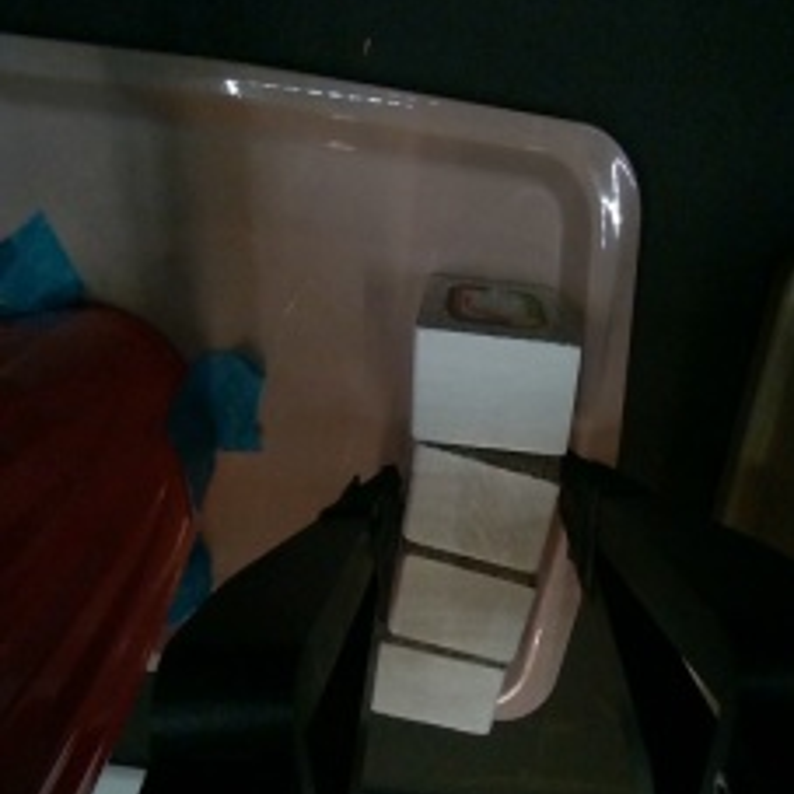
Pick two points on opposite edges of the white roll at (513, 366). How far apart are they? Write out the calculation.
Physical size ≈ 3.5 cm
Edge pixels: (417, 358), (574, 372)
Size in pixels = √((574 − 417)² + (372 − 358)²) = 158 px
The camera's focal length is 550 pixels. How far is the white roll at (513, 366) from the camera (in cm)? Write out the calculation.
Distance from the camera = focal length × physical size ÷ size in pixels = 550 × 3.5 ÷ 158 = 12.2 cm
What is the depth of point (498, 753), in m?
0.218
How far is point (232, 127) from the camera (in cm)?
14.3
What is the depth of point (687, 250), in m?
0.152
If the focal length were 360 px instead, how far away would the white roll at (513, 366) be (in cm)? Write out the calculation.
Distance from the camera = focal length × physical size ÷ size in pixels = 360 × 3.5 ÷ 158 = 8.0 cm
